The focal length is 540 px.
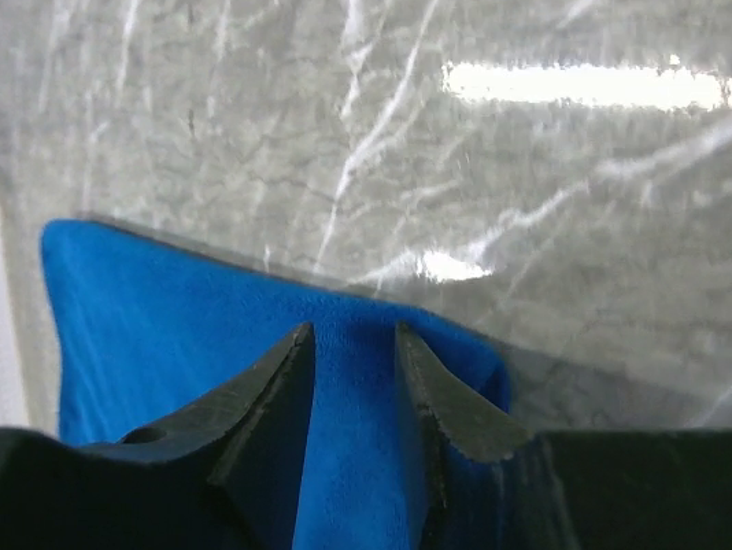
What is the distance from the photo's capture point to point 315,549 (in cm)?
18.7

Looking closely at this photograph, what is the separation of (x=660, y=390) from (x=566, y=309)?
2.4 cm

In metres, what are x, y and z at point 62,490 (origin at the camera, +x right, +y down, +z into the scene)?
(-0.021, 0.015, 0.037)

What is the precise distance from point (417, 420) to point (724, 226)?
0.064 m

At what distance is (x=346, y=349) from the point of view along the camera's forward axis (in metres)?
0.165

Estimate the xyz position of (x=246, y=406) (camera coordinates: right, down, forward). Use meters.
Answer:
(-0.020, 0.022, 0.089)

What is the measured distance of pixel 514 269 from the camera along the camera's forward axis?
12.5 centimetres

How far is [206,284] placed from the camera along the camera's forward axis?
0.217 meters

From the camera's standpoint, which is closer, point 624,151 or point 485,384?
point 624,151

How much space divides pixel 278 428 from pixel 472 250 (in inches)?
2.56

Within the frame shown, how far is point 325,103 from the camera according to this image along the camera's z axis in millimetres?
160

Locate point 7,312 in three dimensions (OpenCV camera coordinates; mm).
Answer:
(-327, 34, 491)

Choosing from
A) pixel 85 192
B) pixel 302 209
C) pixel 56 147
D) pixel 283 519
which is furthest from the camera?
pixel 56 147

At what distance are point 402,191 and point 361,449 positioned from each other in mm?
80

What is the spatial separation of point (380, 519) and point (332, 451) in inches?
0.99

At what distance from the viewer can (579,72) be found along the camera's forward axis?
4.21 inches

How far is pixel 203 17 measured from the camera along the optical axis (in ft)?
0.644

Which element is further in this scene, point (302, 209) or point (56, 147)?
point (56, 147)

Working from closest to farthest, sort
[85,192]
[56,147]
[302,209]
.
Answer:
[302,209]
[85,192]
[56,147]

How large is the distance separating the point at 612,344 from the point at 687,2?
66mm

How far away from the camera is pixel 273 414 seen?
0.294ft

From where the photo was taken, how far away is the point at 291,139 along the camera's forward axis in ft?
0.571

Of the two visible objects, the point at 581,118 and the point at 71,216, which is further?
the point at 71,216
